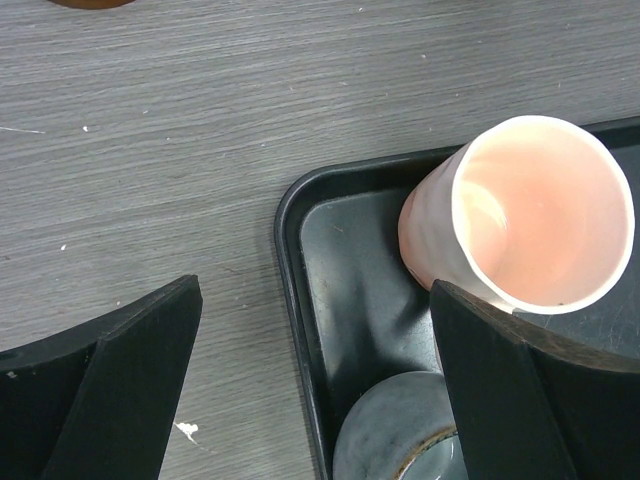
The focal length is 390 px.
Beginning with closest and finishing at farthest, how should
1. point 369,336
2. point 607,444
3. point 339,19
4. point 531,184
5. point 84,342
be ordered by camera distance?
point 607,444, point 84,342, point 531,184, point 369,336, point 339,19

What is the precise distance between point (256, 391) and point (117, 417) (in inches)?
5.89

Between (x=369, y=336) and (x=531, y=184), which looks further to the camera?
(x=369, y=336)

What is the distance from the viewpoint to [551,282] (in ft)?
0.642

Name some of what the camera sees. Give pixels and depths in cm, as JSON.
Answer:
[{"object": "grey-green cup", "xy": [420, 440], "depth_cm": 15.2}, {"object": "pink cup", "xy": [530, 230], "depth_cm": 22.9}]

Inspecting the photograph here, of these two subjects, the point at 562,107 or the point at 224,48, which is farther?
the point at 562,107

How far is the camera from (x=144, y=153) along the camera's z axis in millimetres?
237

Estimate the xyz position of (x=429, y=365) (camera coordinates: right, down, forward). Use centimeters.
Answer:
(6.8, 7.7, 24.3)

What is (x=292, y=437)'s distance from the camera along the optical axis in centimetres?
22.9

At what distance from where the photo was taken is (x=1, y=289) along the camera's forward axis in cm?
21.8

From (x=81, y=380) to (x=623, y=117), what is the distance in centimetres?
36.0

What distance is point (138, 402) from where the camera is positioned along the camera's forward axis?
0.322 ft

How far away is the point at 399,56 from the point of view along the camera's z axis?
0.875ft

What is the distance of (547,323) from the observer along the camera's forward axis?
256mm

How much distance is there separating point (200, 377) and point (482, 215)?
0.652ft

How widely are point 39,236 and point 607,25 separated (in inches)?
16.37

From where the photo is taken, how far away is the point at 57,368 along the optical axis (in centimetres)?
6.8

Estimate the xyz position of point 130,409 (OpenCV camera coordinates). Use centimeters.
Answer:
(-4.6, 4.1, 9.4)
